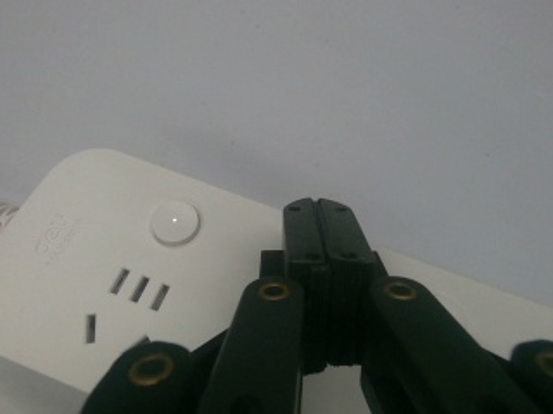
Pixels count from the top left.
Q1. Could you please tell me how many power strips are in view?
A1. Just one.

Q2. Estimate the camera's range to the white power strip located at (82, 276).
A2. 10.5 cm.

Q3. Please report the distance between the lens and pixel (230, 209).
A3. 11.9 cm.

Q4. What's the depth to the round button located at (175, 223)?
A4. 11.3 cm.

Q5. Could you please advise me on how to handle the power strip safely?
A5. Keep metal tips out of its slots.

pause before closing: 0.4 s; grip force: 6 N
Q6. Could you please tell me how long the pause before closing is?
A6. 0.4 s

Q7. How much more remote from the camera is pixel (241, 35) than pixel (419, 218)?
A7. 3.7 cm.

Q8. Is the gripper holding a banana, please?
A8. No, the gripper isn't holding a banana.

